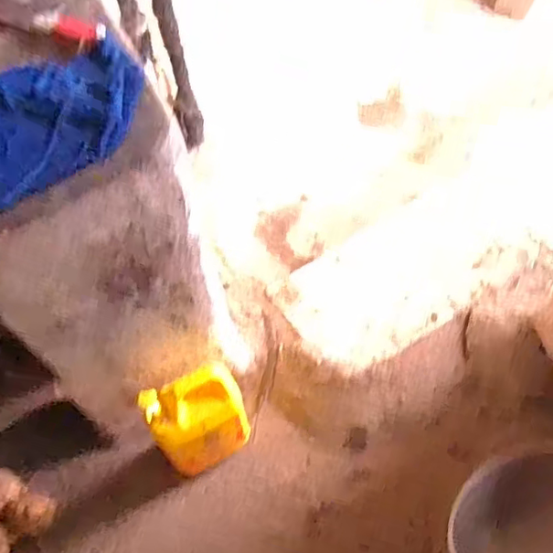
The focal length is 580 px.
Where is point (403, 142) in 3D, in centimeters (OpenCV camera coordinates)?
(36.7, -36.2, 178.2)

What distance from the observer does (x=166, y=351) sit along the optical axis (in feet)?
3.748

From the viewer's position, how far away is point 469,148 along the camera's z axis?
5.752 ft

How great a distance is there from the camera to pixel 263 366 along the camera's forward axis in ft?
4.463

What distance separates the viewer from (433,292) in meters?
1.421

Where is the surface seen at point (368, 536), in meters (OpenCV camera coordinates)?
(0.200, 0.563, 1.172)

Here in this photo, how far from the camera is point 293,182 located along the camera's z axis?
5.632ft

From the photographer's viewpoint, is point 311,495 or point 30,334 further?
point 311,495

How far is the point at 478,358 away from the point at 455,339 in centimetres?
6.7

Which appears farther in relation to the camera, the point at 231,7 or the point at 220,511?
the point at 231,7

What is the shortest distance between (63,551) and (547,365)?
1129mm

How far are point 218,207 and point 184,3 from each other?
133.3cm

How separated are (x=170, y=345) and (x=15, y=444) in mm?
406

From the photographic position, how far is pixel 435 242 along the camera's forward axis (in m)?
1.526

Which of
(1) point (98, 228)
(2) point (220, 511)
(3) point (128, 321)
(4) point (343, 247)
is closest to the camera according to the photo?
(1) point (98, 228)

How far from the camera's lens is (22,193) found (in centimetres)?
77.8

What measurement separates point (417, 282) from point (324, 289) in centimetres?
22.8

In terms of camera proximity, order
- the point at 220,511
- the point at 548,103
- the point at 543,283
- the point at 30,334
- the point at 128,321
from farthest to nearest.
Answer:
the point at 548,103 > the point at 543,283 > the point at 220,511 > the point at 128,321 > the point at 30,334

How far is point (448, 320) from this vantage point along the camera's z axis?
1362mm

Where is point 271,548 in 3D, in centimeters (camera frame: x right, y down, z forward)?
(-1.3, 59.6, 118.2)

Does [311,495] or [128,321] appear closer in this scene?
[128,321]

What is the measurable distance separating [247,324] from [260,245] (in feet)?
0.815

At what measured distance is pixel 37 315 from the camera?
2.980 ft
